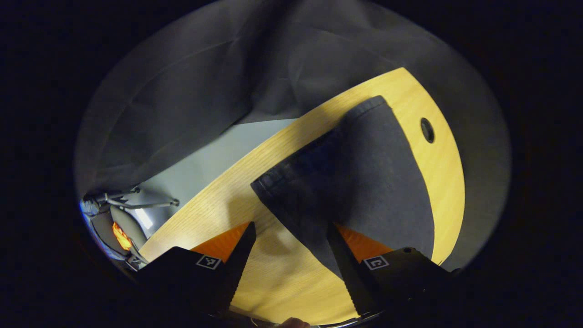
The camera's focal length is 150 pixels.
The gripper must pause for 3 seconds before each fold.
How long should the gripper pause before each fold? 3 seconds
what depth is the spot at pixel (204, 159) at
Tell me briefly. Somewhere near 72.0 cm.
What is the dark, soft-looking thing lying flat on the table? A folded piece of dark clothing
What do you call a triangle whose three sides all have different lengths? A triangle with three sides of different lengths is called a scalene triangle.
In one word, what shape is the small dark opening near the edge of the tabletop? Round
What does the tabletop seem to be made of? It seems to be made of light-coloured wood.
